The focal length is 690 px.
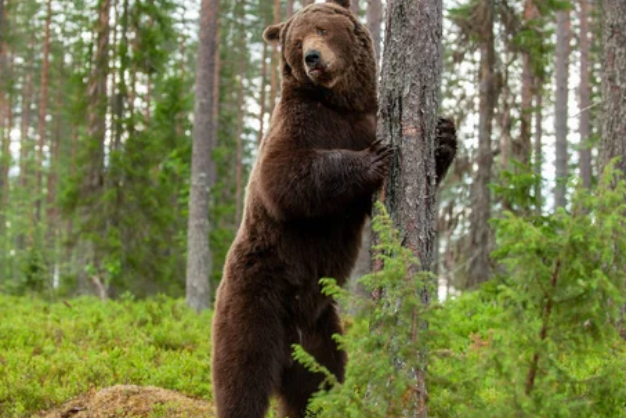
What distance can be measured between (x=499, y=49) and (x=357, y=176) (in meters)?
13.0

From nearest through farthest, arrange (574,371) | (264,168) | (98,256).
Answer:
(264,168), (574,371), (98,256)

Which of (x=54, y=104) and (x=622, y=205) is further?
(x=54, y=104)

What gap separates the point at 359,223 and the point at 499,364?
2.45m

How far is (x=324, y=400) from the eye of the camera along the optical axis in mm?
2978

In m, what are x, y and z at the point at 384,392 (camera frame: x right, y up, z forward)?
(0.32, -0.81, 3.08)

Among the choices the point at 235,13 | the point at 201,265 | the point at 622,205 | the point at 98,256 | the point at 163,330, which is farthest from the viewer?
the point at 235,13

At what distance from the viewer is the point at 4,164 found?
29887mm

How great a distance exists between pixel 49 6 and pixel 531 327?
99.5 feet

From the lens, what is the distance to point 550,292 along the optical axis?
296cm

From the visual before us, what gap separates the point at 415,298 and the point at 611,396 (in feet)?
3.11

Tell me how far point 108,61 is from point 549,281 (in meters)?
17.5

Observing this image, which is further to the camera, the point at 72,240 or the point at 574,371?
the point at 72,240

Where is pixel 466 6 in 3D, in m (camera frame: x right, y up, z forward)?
(3.47, 4.59, 15.55)

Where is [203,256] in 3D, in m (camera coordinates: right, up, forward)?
(-2.43, -1.06, 15.40)

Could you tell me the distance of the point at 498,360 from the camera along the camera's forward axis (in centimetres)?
290

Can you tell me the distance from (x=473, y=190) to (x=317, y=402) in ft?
43.0

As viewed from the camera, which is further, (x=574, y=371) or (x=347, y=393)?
(x=574, y=371)

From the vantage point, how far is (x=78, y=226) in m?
18.9

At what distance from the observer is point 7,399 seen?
763 centimetres

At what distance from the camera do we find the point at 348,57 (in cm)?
534

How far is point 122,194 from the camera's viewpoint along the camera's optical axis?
18.5 metres

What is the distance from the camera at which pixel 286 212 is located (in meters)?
4.92
